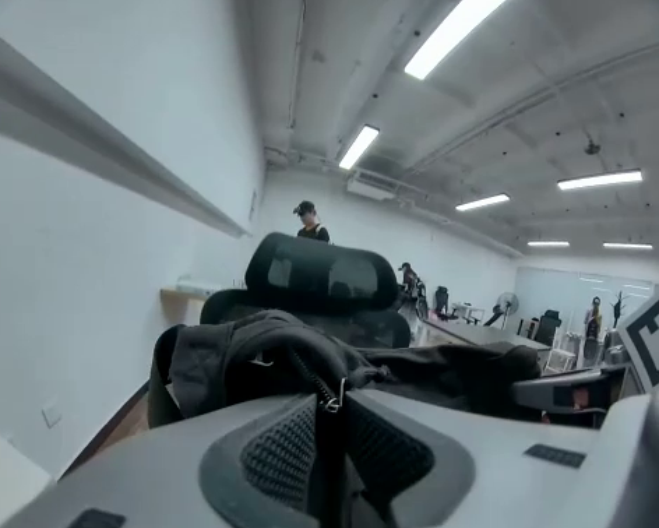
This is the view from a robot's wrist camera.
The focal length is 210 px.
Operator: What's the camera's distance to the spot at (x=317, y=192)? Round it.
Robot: 4.3 m
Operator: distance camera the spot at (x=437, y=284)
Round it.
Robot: 4.9 m
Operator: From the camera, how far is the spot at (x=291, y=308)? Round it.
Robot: 0.5 m
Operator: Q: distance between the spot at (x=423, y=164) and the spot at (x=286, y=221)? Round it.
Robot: 2.8 m
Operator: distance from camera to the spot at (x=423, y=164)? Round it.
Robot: 3.5 m
